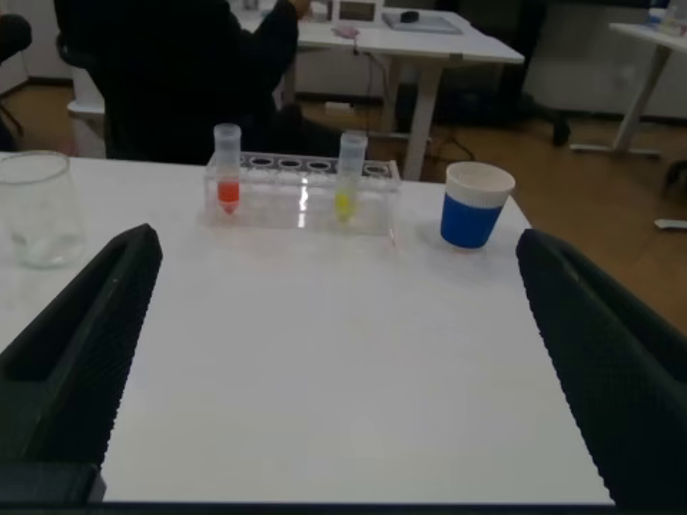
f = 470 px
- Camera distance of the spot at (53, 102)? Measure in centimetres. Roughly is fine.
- 299 centimetres.
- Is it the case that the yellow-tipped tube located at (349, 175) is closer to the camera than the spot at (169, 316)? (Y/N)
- N.
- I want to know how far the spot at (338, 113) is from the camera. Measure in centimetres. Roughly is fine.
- 322 centimetres.
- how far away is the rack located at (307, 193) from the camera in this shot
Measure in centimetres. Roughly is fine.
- 59 centimetres.
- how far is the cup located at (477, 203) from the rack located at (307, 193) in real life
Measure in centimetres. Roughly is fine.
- 21 centimetres.
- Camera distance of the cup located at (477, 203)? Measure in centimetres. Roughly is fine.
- 54 centimetres.
